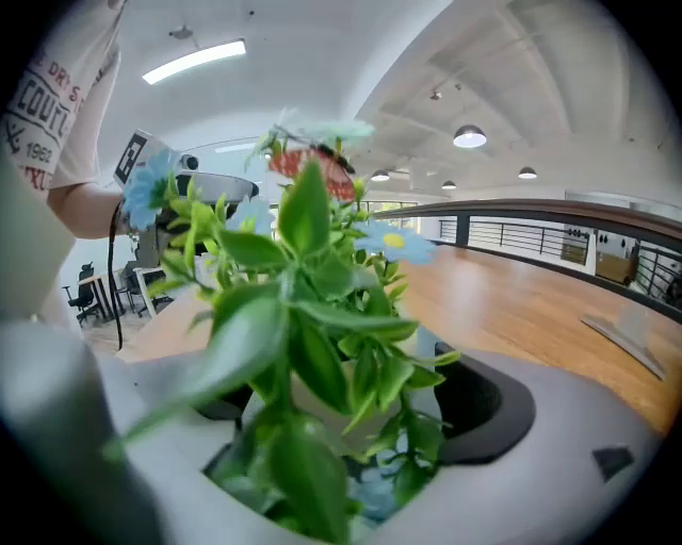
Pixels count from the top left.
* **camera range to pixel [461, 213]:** 674mm.
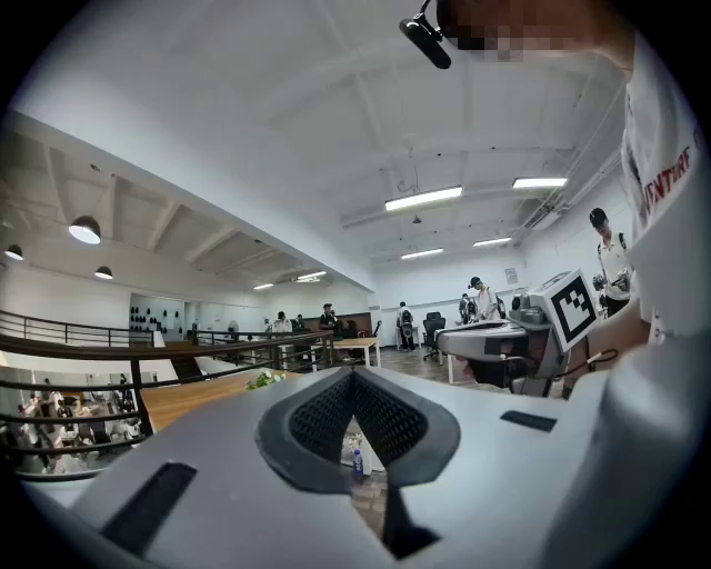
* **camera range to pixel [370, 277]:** 5618mm.
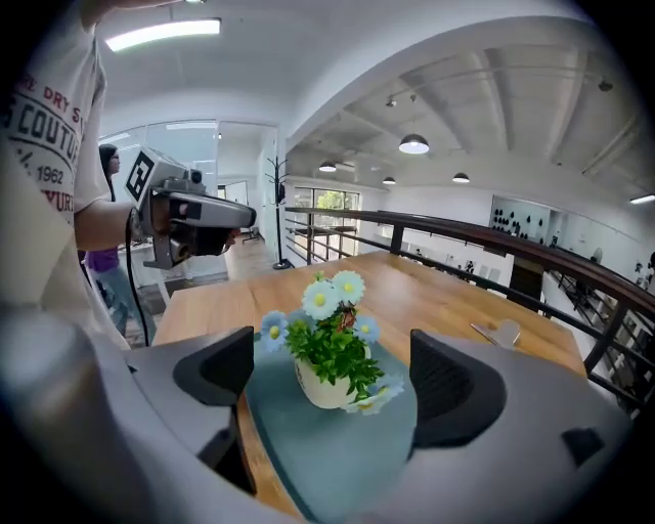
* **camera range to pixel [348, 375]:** 130mm.
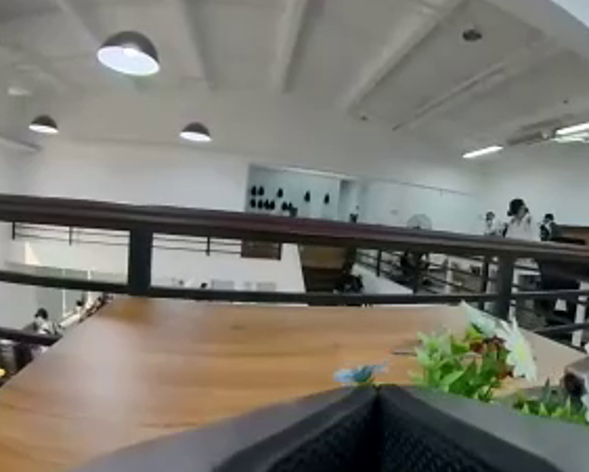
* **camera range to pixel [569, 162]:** 3933mm.
